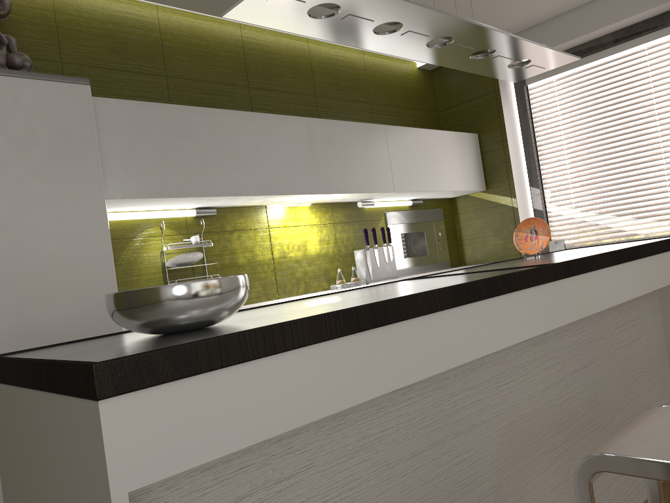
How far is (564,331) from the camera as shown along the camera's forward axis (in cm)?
225

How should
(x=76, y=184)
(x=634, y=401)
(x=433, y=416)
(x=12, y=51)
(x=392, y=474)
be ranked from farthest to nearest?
(x=634, y=401)
(x=12, y=51)
(x=76, y=184)
(x=433, y=416)
(x=392, y=474)

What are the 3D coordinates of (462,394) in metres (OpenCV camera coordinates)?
(0.39, 0.43, 1.76)

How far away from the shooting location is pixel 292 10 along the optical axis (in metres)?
1.71

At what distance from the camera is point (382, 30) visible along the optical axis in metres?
3.69

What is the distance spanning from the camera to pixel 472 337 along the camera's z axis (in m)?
1.48

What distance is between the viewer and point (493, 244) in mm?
4378

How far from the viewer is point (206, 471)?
1.16 meters

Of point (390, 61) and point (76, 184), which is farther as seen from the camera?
point (390, 61)

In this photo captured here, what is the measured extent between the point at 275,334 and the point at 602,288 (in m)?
1.44

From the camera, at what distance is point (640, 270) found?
2308 mm

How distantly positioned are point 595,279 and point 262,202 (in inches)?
71.0

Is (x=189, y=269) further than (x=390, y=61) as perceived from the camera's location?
No

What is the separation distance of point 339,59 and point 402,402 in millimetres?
2906

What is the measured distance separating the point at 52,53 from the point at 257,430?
233cm

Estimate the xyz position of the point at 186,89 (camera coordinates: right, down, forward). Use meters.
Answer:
(-0.79, -0.86, 3.09)

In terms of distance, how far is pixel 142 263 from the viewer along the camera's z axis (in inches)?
111

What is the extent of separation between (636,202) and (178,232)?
291 centimetres

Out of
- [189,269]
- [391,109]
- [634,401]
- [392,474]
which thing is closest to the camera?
[392,474]

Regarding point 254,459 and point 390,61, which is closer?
point 254,459

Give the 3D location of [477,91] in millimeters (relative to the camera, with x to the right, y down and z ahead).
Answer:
(1070, -1203, 4364)

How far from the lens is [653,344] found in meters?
2.86

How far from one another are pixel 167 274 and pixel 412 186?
66.3 inches
